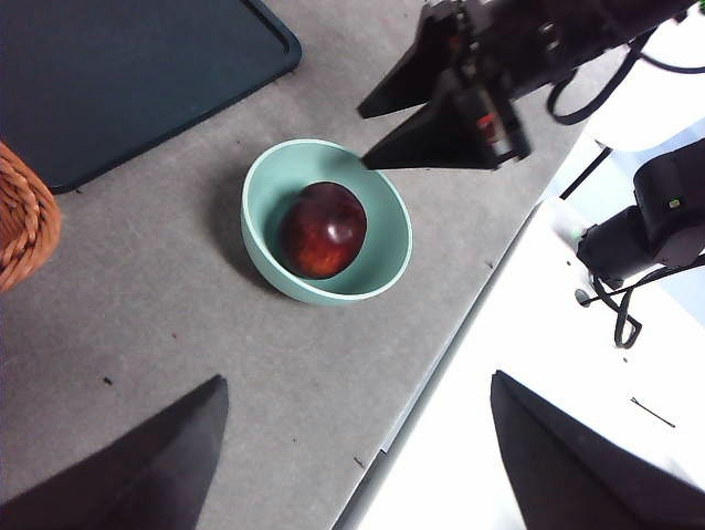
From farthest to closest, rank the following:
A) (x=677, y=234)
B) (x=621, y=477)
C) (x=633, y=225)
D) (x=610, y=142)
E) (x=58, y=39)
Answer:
(x=610, y=142) → (x=633, y=225) → (x=677, y=234) → (x=58, y=39) → (x=621, y=477)

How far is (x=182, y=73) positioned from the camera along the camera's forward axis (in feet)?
1.29

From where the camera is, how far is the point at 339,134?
0.45 m

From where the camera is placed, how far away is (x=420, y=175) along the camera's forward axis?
1.539 ft

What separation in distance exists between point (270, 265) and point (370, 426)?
5.15 inches

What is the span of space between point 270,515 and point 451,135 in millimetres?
248

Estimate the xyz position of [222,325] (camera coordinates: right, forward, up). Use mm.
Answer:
(-84, 325, -39)

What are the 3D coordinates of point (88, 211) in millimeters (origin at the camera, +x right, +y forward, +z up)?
(-165, 318, 33)

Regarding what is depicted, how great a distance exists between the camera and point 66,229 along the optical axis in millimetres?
308

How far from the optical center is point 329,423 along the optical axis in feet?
1.08

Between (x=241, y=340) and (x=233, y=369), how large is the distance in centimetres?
1.9

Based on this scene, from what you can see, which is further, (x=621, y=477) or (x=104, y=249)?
(x=104, y=249)

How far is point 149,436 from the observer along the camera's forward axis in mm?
92

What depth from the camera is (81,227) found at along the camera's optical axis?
312 mm

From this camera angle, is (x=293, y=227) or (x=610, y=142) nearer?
(x=293, y=227)

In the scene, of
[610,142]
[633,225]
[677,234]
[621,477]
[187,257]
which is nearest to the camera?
[621,477]

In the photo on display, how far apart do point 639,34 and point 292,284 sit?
0.786 ft

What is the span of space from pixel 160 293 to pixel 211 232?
57 mm

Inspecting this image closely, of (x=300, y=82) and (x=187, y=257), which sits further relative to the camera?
(x=300, y=82)

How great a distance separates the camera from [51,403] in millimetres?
267

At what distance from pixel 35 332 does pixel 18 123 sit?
0.449ft

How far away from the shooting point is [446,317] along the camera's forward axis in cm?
40.9

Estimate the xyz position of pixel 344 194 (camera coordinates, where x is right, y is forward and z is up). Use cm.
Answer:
(-0.6, 34.5, 4.9)
